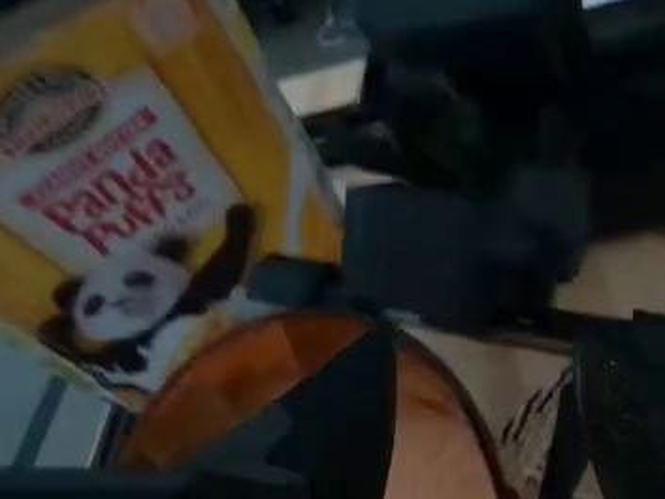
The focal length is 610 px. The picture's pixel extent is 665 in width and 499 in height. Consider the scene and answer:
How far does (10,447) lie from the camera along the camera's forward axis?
1.756 metres

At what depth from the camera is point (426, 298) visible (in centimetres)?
17.3

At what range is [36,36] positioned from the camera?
0.261m

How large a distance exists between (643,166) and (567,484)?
24.5 centimetres

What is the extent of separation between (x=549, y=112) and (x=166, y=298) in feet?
0.796

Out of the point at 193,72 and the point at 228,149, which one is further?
the point at 228,149

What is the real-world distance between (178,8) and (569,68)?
0.558ft

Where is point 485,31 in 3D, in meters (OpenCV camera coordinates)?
(0.043, -0.062, 0.167)

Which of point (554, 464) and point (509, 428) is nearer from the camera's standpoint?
point (554, 464)

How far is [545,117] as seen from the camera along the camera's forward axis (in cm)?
21.4

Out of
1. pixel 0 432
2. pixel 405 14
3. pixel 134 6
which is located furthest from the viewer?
pixel 0 432

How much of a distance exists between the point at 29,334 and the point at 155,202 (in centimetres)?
9.2

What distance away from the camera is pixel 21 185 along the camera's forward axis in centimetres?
28.9

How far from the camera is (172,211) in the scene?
338mm

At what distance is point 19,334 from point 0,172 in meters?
0.095

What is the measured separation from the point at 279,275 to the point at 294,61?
8.257 feet

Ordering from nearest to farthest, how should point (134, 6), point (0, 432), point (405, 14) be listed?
point (405, 14)
point (134, 6)
point (0, 432)

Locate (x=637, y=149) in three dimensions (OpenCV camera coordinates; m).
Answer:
(0.190, -0.063, 0.355)

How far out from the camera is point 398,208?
17.3cm

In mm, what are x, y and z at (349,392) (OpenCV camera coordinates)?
(2, 18, 78)

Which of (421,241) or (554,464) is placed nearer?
(421,241)

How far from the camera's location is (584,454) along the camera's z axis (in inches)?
7.76

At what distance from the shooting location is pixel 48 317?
0.337 meters
